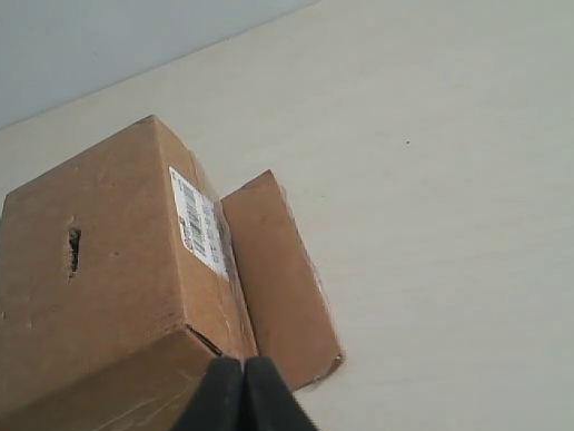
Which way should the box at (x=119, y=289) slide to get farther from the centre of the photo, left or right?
Left

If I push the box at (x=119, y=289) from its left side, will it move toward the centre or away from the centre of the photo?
Toward the centre

